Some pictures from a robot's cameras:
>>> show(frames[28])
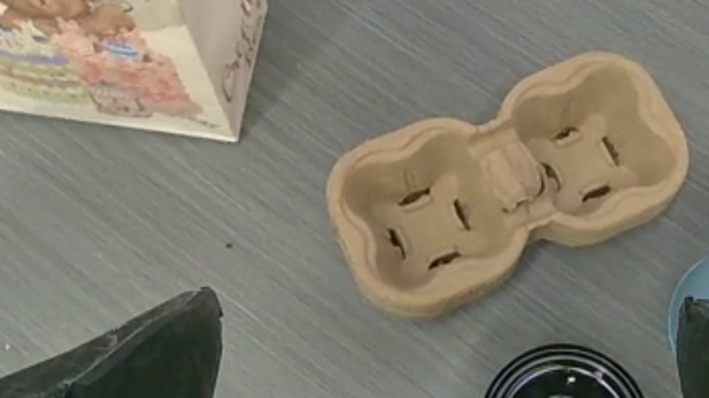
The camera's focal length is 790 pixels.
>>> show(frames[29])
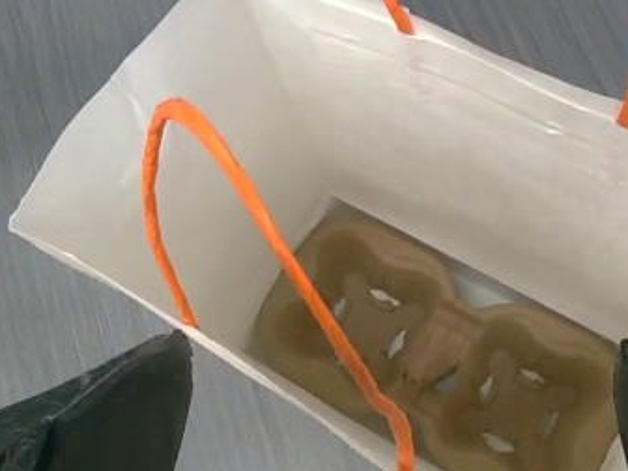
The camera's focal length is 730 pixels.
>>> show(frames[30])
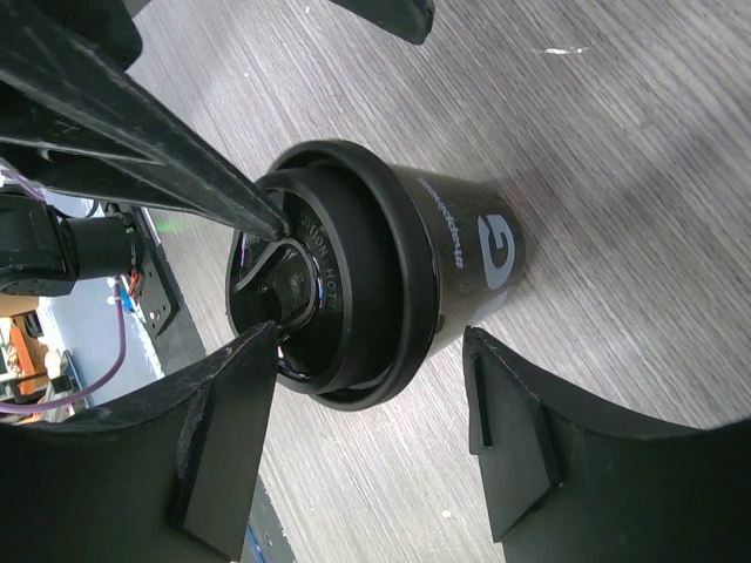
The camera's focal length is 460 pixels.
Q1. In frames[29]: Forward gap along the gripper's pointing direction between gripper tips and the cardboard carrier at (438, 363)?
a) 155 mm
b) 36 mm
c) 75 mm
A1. a) 155 mm

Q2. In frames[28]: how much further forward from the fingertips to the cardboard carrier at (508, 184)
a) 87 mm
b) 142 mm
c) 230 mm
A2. c) 230 mm

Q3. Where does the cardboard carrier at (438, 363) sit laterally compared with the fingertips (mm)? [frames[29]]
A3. Right: 18 mm

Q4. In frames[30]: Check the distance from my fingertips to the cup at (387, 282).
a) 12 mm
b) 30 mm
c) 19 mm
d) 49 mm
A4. b) 30 mm

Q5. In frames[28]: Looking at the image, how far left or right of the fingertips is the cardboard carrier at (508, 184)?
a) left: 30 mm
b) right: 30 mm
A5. b) right: 30 mm

